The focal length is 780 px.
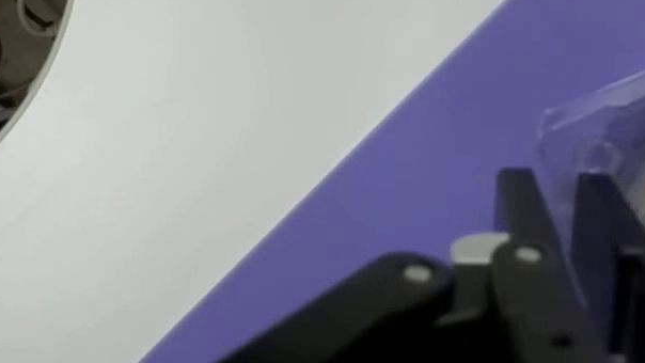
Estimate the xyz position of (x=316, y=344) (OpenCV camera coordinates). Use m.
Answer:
(-0.001, 0.021, 0.105)

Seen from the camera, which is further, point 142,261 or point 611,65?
point 142,261

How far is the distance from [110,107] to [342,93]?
0.066 metres

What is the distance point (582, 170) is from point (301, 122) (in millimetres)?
85

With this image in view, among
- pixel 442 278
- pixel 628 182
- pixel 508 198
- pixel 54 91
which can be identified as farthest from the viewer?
pixel 54 91

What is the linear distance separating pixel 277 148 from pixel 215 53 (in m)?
0.033

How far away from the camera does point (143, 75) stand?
23.0 centimetres

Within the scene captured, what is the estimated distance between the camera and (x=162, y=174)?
0.786ft

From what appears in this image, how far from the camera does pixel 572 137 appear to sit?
22.9 centimetres

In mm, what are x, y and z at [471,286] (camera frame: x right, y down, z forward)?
(24, 17, 127)

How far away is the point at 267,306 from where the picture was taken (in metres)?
0.252

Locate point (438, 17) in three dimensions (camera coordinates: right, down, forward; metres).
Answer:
(0.034, -0.048, 0.223)

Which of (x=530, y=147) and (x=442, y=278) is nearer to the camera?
(x=442, y=278)

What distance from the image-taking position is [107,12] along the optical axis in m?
0.225

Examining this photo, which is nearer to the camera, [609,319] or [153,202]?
[609,319]

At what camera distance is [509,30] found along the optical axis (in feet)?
0.732

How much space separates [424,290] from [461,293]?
0.040ft

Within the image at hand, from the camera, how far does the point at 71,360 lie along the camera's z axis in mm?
259

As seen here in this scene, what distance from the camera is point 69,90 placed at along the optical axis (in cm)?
23.2

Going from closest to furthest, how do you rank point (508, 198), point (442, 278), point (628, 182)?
1. point (442, 278)
2. point (508, 198)
3. point (628, 182)

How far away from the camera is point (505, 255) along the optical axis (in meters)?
0.127
